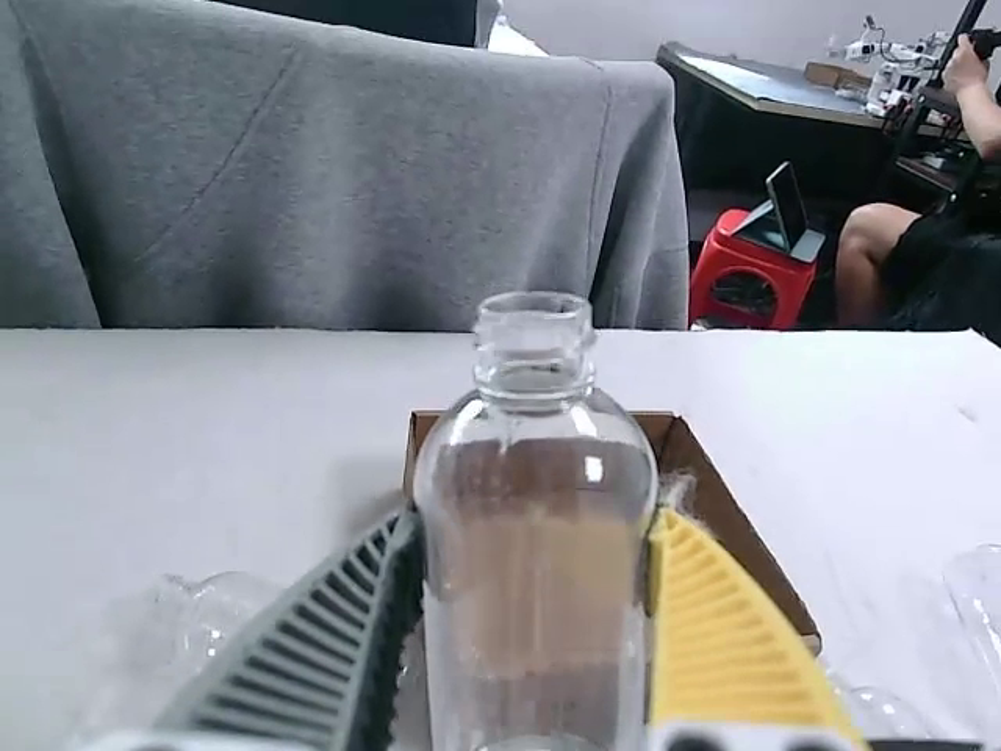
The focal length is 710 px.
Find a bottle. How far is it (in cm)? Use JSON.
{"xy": [537, 476], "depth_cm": 10.9}
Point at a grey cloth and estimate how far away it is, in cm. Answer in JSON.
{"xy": [216, 165], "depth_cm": 44.7}
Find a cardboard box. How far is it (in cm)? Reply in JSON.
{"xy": [676, 446], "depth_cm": 35.7}
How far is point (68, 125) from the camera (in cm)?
42.4
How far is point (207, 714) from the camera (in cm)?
7.6
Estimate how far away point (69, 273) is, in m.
0.464
